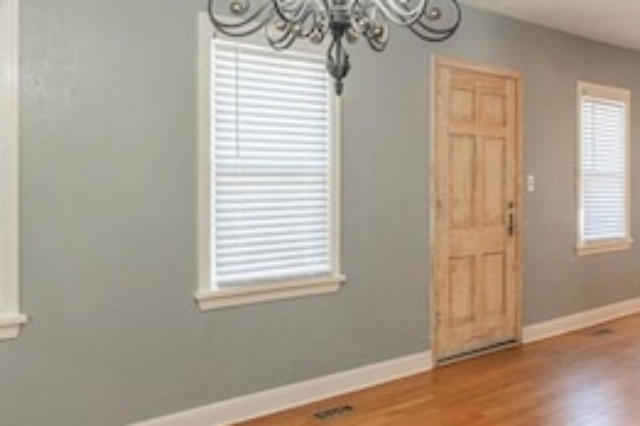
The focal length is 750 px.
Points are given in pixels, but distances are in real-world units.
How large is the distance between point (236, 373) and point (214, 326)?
309 millimetres

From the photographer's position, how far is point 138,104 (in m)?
3.74

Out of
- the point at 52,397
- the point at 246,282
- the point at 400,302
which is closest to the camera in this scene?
the point at 52,397

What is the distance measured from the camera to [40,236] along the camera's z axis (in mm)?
3460

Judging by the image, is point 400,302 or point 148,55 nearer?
point 148,55

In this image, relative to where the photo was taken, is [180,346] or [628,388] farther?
[628,388]

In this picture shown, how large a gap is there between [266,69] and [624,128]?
4.33 m

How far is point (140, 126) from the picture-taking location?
3.75 m

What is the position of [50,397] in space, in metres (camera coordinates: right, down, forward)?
(-1.22, 0.84, 3.53)

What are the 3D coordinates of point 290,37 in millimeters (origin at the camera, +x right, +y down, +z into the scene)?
(-95, -596, 2496)

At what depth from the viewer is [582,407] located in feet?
14.4

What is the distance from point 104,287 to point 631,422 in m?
2.91

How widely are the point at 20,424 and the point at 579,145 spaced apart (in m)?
5.04

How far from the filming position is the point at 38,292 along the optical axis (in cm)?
347

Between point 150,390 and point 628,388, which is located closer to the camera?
point 150,390

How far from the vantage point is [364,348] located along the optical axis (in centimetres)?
485

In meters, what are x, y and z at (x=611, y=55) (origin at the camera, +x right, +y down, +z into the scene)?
(2.79, -1.51, 6.90)

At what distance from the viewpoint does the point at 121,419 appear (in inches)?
148

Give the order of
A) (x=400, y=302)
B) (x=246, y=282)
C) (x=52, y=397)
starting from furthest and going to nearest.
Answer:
(x=400, y=302)
(x=246, y=282)
(x=52, y=397)

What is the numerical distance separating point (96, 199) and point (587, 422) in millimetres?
2870

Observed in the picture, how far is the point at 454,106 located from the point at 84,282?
9.81 ft

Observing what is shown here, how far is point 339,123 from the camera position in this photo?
4.63 metres

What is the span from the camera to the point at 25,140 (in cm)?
339
